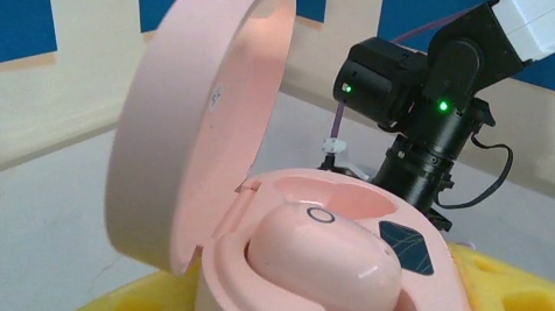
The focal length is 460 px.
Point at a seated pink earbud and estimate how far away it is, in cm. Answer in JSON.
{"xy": [310, 251], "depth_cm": 6.8}
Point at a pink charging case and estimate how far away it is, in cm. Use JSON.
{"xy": [178, 140], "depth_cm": 6.5}
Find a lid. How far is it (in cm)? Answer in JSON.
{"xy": [206, 82], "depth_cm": 6.6}
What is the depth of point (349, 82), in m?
0.419
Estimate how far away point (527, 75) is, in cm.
68.2
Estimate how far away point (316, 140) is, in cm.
71.0
